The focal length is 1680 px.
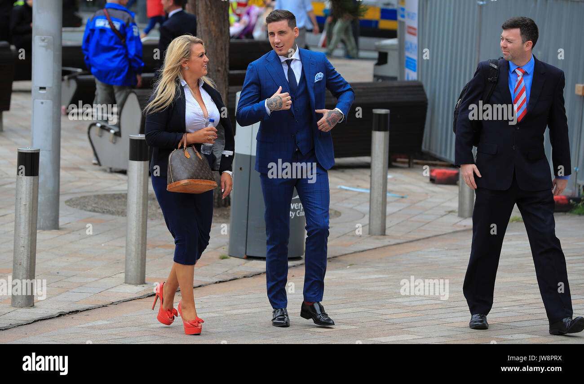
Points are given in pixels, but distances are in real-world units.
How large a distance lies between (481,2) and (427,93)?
3.32m

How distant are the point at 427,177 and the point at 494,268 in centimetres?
1250

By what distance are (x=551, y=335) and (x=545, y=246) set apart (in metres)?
0.50

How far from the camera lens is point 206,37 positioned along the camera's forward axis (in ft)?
57.0

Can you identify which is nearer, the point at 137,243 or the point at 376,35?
the point at 137,243

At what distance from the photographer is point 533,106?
372 inches

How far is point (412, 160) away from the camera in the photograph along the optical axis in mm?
23875

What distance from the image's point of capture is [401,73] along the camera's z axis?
2673cm

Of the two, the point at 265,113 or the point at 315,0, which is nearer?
the point at 265,113

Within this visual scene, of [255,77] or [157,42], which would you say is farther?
[157,42]

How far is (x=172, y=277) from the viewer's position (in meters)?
10.0

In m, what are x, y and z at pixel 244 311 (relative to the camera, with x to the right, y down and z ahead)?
(-0.31, 0.78, 10.99)

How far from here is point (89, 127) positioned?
2105 cm

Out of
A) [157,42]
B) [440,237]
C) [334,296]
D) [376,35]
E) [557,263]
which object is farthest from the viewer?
[376,35]

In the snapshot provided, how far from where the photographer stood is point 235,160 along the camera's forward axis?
1422 cm

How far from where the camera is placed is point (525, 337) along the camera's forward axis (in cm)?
938

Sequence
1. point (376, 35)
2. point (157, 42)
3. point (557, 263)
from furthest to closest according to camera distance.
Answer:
1. point (376, 35)
2. point (157, 42)
3. point (557, 263)

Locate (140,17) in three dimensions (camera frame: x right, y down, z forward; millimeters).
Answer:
(-5977, -6891, 66500)

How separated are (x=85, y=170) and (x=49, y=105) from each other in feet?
19.8

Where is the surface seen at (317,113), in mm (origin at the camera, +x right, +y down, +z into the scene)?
(153, -471, 10133)

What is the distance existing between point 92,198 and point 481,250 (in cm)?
899

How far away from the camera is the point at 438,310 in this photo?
36.1 feet

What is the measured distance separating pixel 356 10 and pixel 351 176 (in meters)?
19.2
